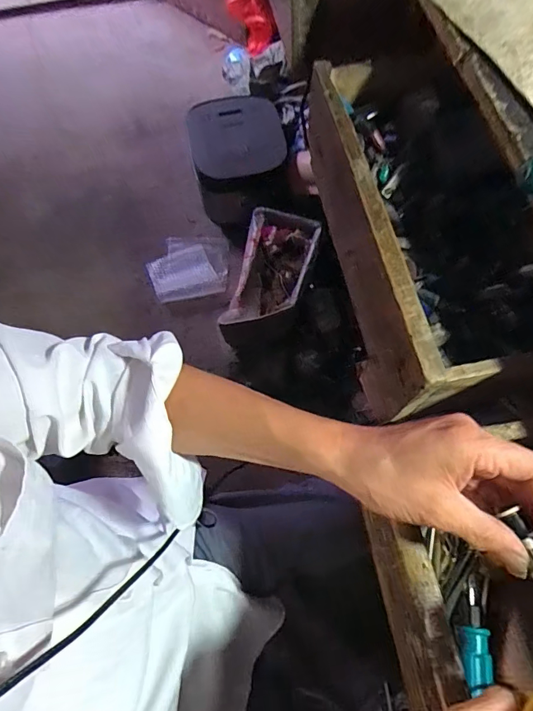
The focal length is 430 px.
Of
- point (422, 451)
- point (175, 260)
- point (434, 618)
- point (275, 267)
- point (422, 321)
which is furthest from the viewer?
point (175, 260)

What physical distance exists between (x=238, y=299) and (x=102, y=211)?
62.7 centimetres

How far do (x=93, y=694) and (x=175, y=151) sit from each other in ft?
4.419

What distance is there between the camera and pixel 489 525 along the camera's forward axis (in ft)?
0.867

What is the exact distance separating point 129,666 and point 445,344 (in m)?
0.388

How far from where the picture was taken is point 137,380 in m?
0.326

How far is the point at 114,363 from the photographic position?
350mm

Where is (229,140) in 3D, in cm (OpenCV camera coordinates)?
(-10.7, -61.9, 123.0)

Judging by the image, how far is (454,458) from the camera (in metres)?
0.260

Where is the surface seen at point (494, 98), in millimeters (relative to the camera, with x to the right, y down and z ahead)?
(193, -218, 362)

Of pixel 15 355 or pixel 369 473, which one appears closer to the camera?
pixel 369 473

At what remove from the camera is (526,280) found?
0.417 m

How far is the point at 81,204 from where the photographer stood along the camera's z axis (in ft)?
4.453

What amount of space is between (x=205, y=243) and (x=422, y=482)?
43.42 inches

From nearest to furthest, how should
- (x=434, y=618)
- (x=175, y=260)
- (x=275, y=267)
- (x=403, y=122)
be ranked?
(x=434, y=618) → (x=403, y=122) → (x=275, y=267) → (x=175, y=260)

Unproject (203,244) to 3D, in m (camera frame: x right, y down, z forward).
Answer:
(-0.184, -0.325, 1.254)

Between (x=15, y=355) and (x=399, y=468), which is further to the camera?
(x=15, y=355)

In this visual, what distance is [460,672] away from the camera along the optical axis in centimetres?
28.0

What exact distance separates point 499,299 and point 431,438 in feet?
0.745

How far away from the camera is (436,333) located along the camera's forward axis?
40.1 centimetres

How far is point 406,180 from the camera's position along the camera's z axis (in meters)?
0.472

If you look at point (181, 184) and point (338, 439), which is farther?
point (181, 184)

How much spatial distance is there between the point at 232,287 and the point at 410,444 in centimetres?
96.9
